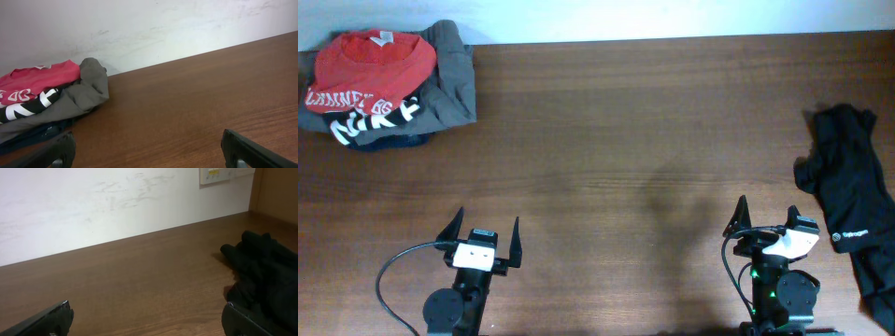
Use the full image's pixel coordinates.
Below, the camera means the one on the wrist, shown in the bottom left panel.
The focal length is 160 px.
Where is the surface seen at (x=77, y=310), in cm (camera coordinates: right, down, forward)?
(-15.1, 12.3, 34.0)

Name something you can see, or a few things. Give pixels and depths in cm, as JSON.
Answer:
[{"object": "white wall", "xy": [88, 204], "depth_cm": 54.8}, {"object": "black garment", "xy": [269, 272], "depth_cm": 29.6}, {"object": "white thermostat panel", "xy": [224, 170], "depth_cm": 57.4}]

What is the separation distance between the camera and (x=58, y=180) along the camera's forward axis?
1.635ft

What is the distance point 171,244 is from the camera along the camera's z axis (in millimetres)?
533

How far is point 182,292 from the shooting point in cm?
34.1

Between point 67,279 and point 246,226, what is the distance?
1.955 ft

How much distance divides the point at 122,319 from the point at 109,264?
0.21 meters

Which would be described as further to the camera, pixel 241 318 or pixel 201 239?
pixel 201 239

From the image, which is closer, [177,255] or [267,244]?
[267,244]

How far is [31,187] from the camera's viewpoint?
1.611 ft

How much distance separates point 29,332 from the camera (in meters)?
0.06

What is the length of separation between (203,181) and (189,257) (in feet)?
1.02

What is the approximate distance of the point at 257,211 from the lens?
0.67 metres

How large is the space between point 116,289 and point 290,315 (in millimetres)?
313

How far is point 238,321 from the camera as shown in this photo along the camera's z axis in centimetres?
8.0

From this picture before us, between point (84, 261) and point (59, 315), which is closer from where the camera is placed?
point (59, 315)

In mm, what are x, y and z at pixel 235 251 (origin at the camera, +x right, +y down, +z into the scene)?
(206, -1, 390)

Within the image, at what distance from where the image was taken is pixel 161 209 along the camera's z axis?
23.95 inches
